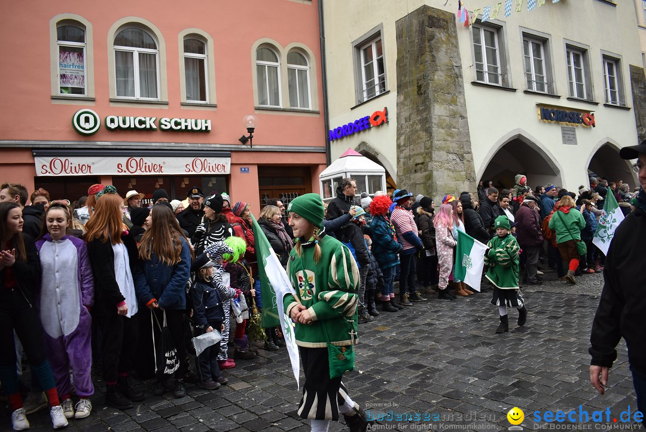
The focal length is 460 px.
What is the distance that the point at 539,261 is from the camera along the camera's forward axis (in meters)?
12.2

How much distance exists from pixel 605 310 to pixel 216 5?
549 inches

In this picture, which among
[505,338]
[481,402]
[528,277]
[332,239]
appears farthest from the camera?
[528,277]

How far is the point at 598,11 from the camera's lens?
16.8 meters

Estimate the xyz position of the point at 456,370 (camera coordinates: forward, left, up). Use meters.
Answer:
(4.71, -1.36, -1.58)

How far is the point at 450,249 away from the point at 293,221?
6156 millimetres

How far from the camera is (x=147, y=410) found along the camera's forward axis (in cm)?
413

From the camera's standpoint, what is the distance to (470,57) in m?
12.6

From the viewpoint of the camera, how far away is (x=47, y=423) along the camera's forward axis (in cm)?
396

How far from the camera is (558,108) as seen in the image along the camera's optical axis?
14.9 meters

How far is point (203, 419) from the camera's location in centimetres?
387

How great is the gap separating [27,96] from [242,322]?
9.41 m

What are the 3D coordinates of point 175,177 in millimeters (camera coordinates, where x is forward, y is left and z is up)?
(13164, 4219, 1104)

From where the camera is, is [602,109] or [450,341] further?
[602,109]

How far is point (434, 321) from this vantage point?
6887 mm

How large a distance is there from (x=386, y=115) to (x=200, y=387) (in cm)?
1023

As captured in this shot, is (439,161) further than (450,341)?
Yes

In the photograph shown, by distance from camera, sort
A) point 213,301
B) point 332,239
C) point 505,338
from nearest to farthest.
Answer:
point 332,239 < point 213,301 < point 505,338

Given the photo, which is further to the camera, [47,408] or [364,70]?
[364,70]

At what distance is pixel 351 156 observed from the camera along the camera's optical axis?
11.3 meters

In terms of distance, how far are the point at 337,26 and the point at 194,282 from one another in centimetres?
1242

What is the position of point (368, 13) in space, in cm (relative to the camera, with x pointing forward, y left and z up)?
(1386, -136, 610)

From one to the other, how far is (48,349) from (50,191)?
29.1 ft
